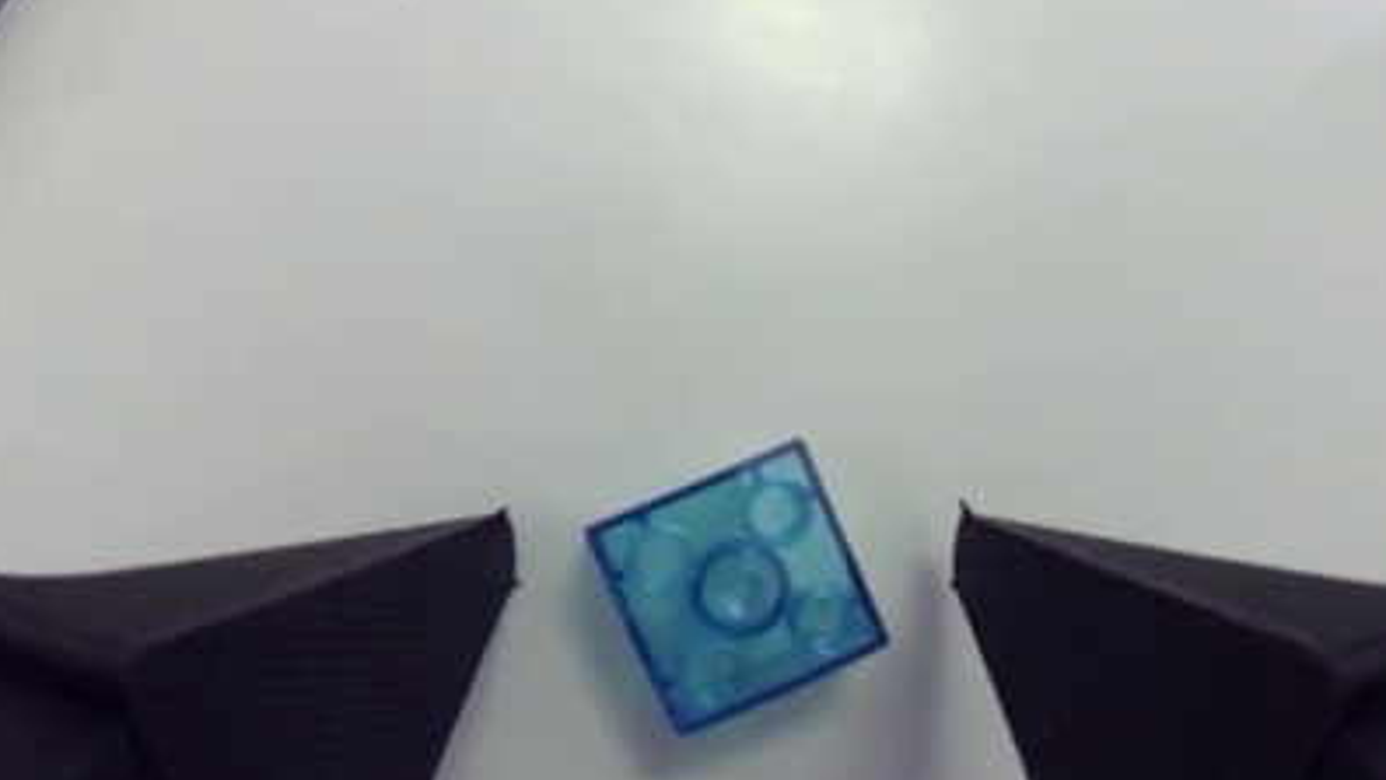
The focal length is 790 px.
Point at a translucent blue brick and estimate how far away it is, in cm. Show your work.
Position in the image: (736, 589)
Edge pixels: (630, 635), (845, 541)
Size in the image = sqrt((845 - 630)^2 + (635 - 541)^2) = 235 px
Real size ≈ 3.1 cm
Depth = focal length * real size / size in the image = 790 * 3.1 / 235 = 10.4 cm
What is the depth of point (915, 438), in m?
0.12
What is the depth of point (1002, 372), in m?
0.13
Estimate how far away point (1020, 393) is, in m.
0.13
